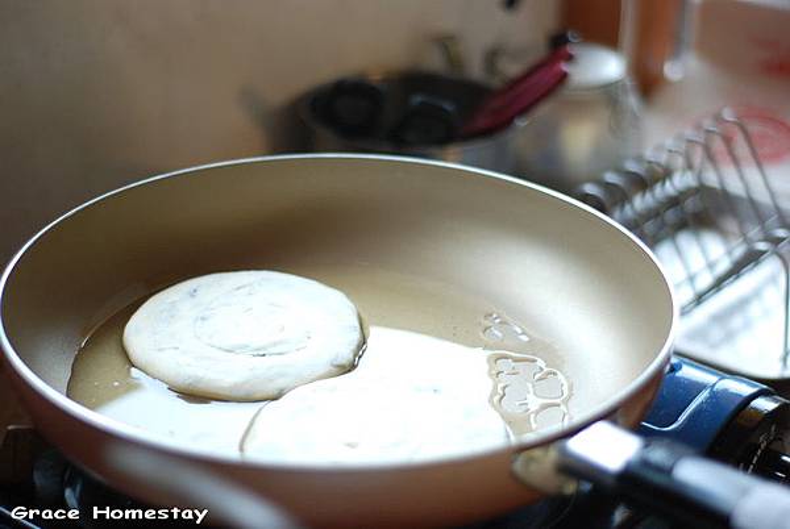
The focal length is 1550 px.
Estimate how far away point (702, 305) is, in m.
0.951
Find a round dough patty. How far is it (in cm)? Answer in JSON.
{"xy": [385, 408], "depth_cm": 72.9}
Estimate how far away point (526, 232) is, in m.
0.867
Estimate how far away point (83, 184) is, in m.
0.884
